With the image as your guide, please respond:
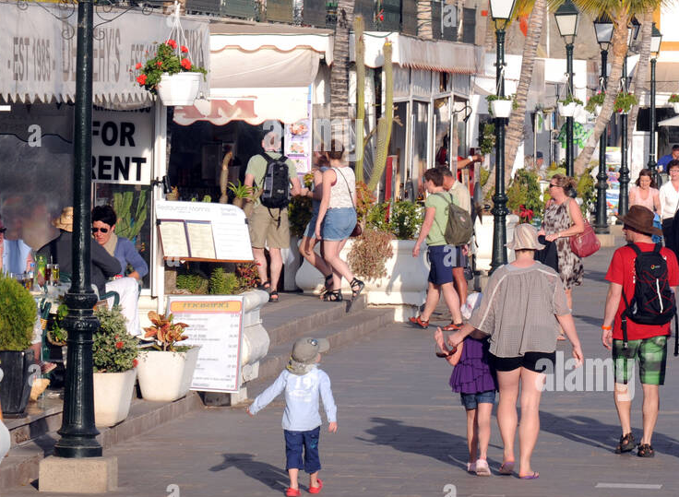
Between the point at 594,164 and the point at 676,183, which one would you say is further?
the point at 594,164

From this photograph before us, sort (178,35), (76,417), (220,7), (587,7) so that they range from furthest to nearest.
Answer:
1. (587,7)
2. (220,7)
3. (178,35)
4. (76,417)

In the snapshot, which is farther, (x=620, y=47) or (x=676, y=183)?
(x=620, y=47)

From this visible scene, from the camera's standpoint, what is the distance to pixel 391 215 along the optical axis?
22.7m

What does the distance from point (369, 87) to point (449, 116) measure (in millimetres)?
7261

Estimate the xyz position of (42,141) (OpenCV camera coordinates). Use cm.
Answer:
(-292, -105, 1734)

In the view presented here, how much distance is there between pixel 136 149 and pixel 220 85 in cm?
336

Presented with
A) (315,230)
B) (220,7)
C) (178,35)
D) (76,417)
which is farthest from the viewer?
(220,7)

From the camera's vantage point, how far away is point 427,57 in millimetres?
27928

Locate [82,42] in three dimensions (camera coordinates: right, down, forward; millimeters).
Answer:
(-1579, -1264, 10788)

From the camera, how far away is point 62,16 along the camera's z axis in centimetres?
1471

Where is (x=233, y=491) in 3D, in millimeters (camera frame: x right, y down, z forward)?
(-644, 1482, 10807)

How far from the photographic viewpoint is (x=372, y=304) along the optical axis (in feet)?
72.0

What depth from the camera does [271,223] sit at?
2107 centimetres

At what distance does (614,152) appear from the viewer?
39.1 m

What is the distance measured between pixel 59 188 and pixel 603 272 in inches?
528

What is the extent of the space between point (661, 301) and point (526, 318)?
4.25ft

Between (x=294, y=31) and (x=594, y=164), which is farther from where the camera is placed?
(x=594, y=164)

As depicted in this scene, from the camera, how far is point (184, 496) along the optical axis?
34.8 ft

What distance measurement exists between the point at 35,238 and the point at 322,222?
4.32 metres

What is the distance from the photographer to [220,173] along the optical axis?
2541cm

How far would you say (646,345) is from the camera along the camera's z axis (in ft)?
39.6

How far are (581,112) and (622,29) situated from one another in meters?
3.30
